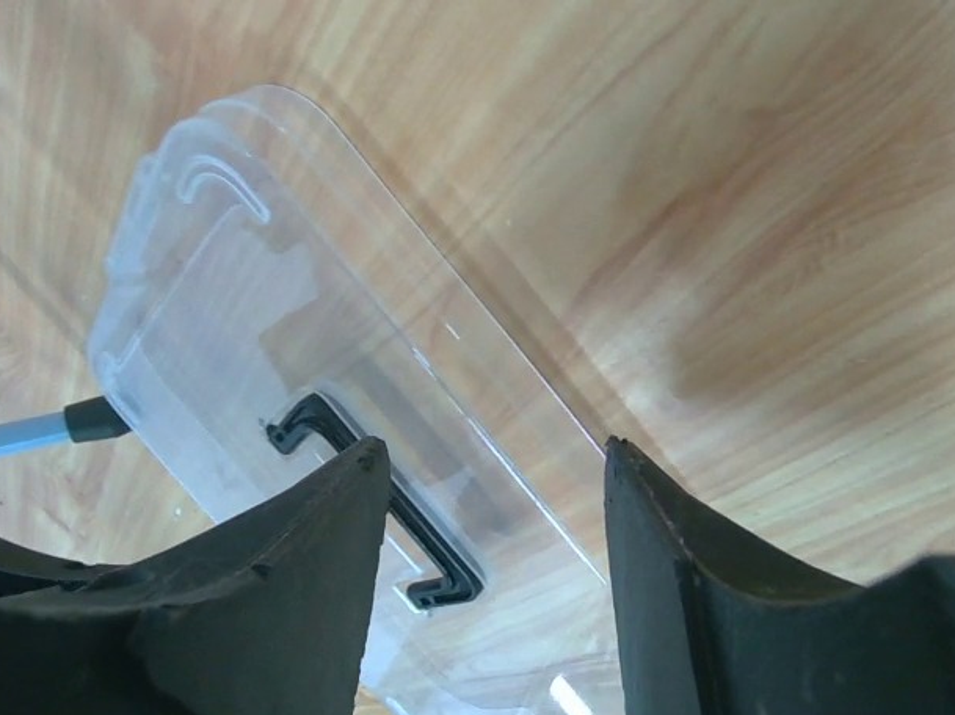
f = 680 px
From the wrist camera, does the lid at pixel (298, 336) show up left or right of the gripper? left
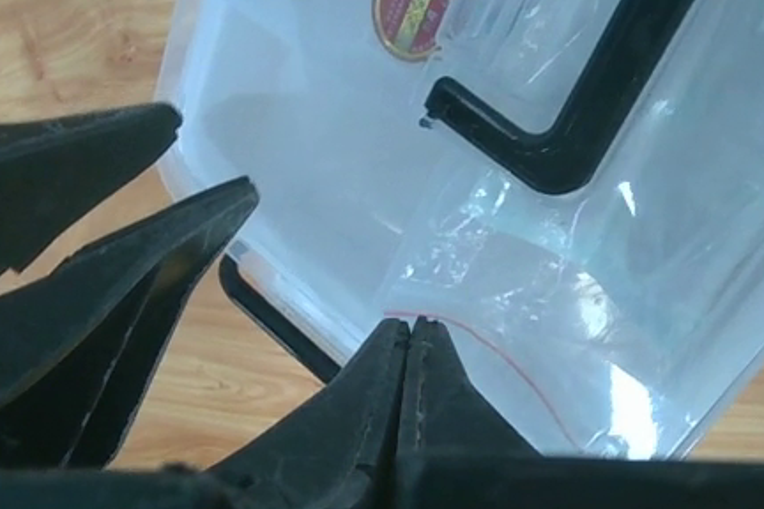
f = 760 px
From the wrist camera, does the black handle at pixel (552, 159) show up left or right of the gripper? right
